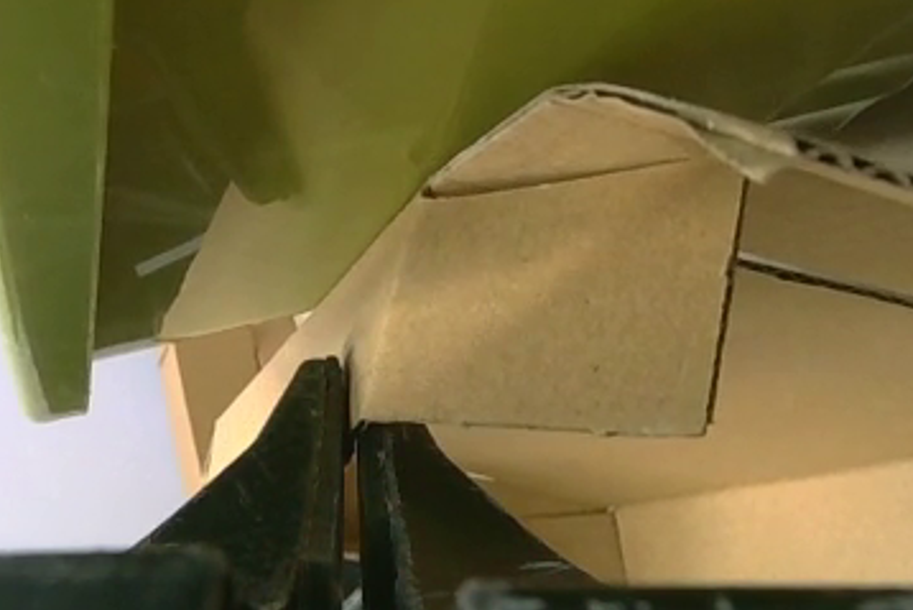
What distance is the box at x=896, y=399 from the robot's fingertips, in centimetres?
I'd put it at 9.1 cm.
